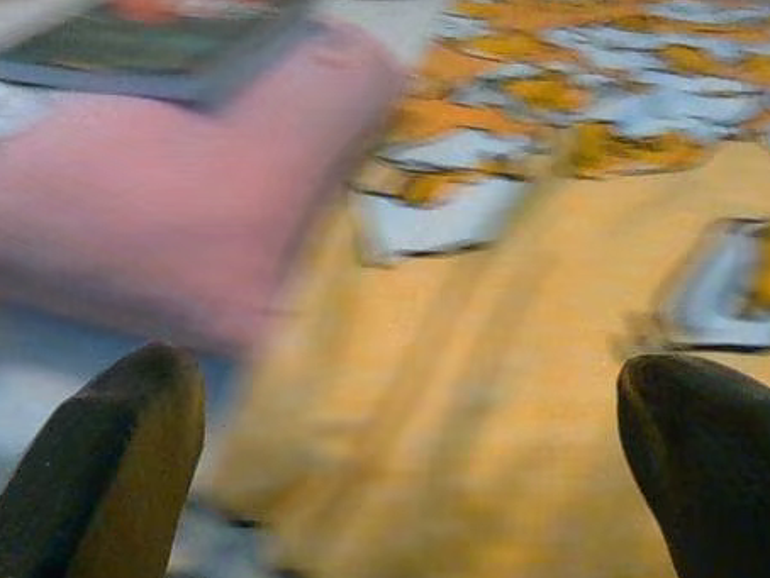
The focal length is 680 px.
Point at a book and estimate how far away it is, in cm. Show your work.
Position in the image: (170, 38)
Endpoints: (23, 35), (291, 42)
Apparent span = sqrt((291 - 23)**2 + (42 - 35)**2) = 268 px
True span ~ 16.3 cm
Depth = focal length * true span / apparent span = 680 * 16.3 / 268 = 41.4 cm
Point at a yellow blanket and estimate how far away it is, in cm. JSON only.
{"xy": [426, 450], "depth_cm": 31.3}
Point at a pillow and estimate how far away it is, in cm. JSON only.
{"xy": [148, 217], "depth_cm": 32.1}
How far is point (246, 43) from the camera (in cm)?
40.2
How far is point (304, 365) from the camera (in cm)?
32.8
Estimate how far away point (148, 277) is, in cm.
31.7
